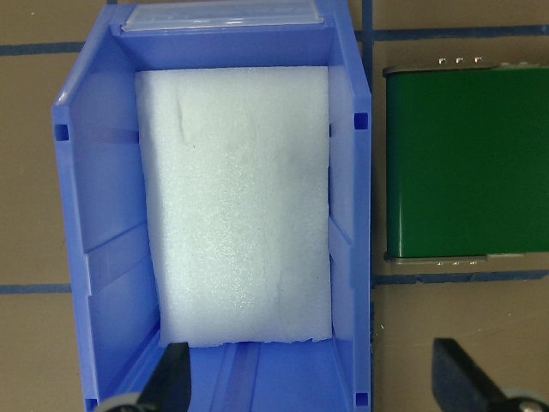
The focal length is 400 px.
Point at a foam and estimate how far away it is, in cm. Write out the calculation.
Location: (233, 139)
Edge pixels: (231, 69), (240, 341)
Apparent span = √((240 - 231)² + (341 - 69)²) = 272 px
Physical span ≈ 25.2 cm
Distance = focal length · physical span / apparent span = 400 · 25.2 / 272 = 37.1 cm
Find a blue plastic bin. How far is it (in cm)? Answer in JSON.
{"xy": [302, 377], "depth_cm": 33.5}
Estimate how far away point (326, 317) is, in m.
0.376
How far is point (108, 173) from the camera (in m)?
0.305
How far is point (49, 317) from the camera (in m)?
0.413
